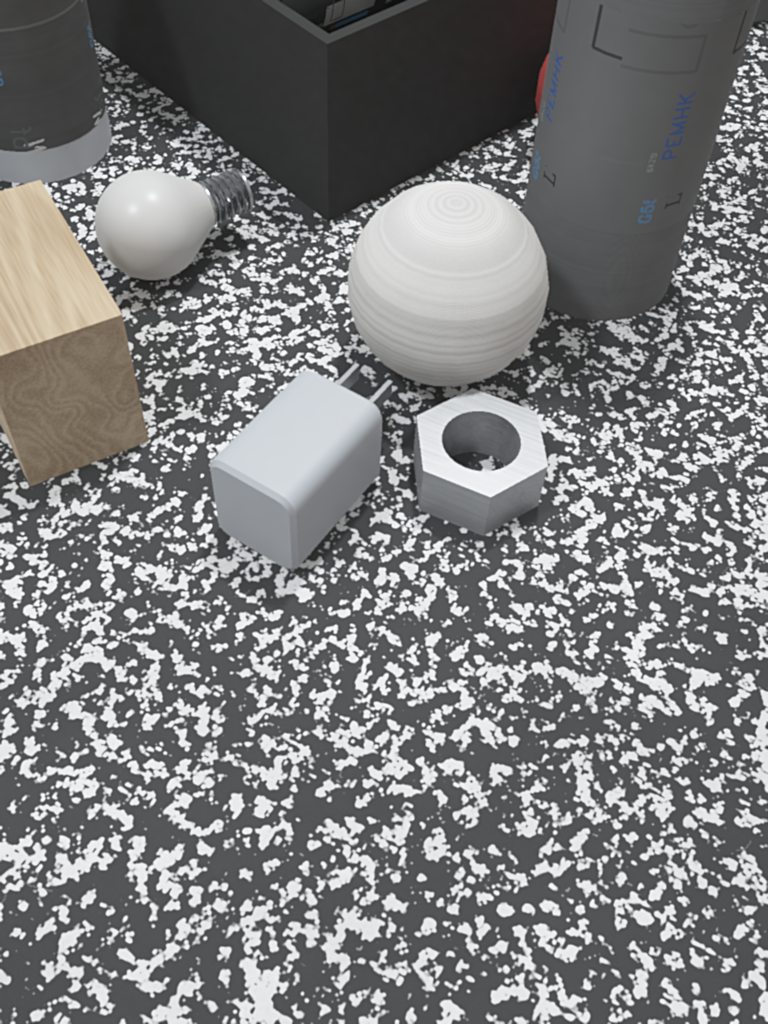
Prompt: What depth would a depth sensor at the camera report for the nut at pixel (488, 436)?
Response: Its depth is about 35.4 cm.

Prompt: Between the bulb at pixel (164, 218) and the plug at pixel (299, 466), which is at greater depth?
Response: It's the bulb.

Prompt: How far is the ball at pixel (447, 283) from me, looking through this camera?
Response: About 32.9 cm.

